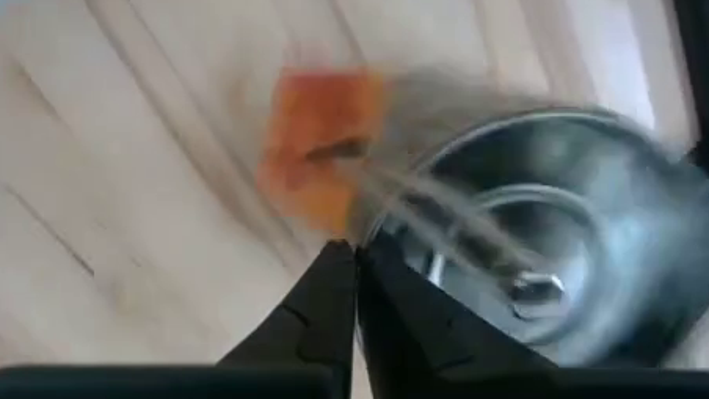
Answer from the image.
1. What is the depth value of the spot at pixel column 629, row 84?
0.258 meters
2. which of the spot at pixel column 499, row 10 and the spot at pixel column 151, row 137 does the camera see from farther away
the spot at pixel column 499, row 10
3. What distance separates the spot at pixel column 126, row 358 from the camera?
0.159 meters
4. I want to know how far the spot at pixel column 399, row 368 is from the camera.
0.073 meters
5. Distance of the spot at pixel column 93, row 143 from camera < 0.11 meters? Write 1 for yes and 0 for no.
0
